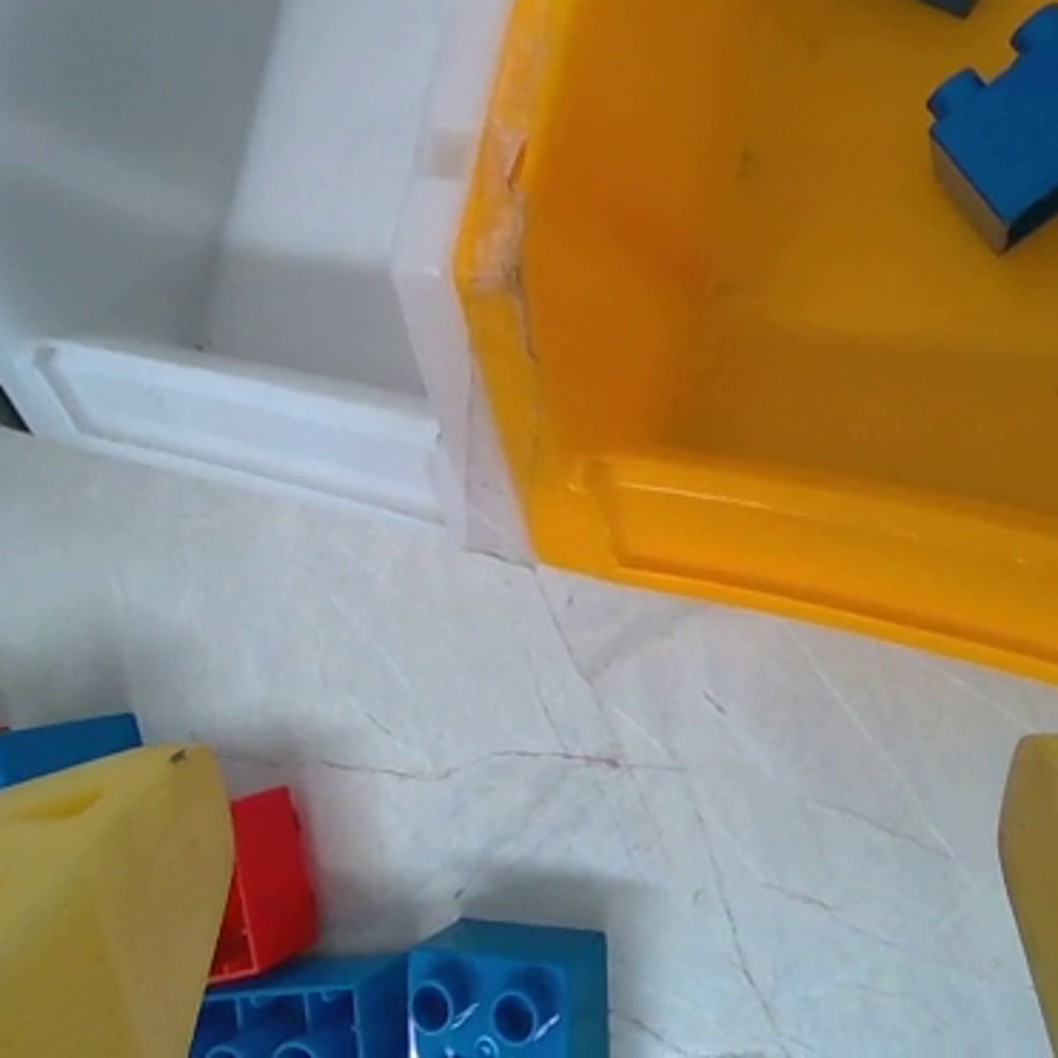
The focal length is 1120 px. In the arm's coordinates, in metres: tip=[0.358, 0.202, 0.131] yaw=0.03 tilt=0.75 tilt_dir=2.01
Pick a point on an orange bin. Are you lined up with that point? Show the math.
Orange bin: at (894, 517)
Where the gripper would land if it went straight down: (837, 704)
Error right in the picture ≈ 0.017 m
Error up in the picture ≈ 0.029 m
Picture right, in the arm's axes = (cos(yaw), sin(yaw)) = (cos(0.03), sin(0.03)) = (1.000, 0.030)
Picture up, in the arm's axes = (-sin(yaw), cos(yaw)) = (-0.030, 1.000)
Move = error right × picture right + error up × picture up = 0.017 × (1.000, 0.030) + 0.029 × (-0.030, 1.000) = (0.016, 0.030) m
Target = tip + move = (0.358, 0.202) + (0.016, 0.030) = (0.374, 0.232) m
Distance to move = √(0.016² + 0.030²) = 0.034 m
Lined up (within 0.02 m)? 0.034 ≥ 0.02, so no
